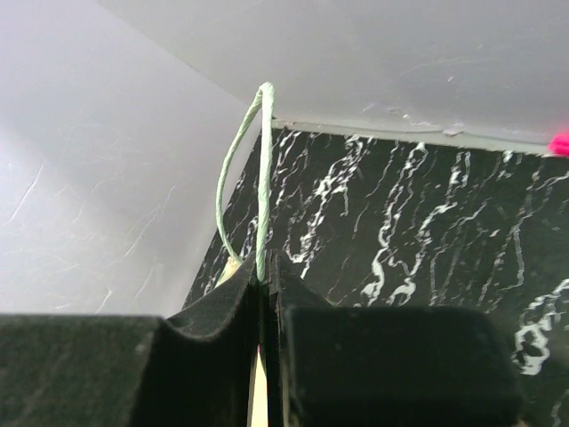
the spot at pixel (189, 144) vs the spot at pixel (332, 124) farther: The spot at pixel (189, 144)
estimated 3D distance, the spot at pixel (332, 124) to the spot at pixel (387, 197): 18 cm
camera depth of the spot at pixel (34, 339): 3 cm
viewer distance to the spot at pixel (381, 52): 35 cm
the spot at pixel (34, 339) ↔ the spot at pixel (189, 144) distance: 68 cm
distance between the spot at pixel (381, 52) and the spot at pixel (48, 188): 54 cm
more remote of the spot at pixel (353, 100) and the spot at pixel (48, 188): The spot at pixel (48, 188)
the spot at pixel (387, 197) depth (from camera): 46 cm
